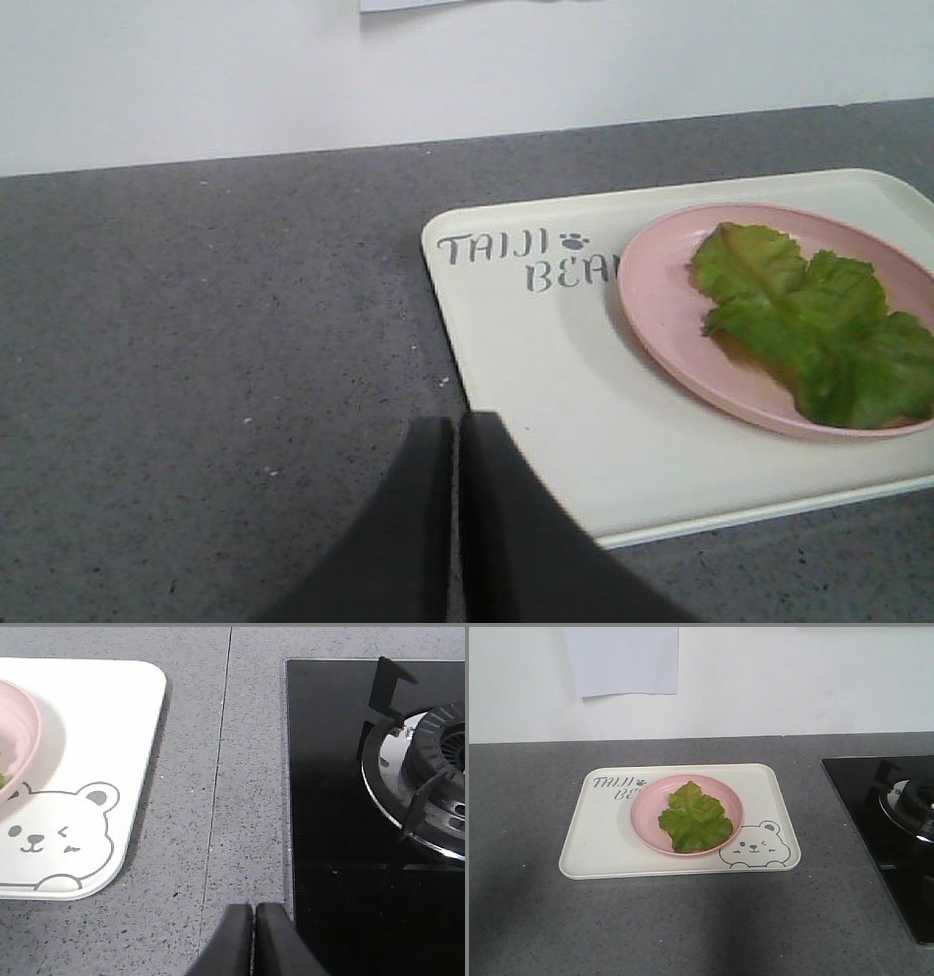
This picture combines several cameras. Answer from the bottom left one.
Straight-line range from the fingertips to the tray at (129,755): 12.8 inches.
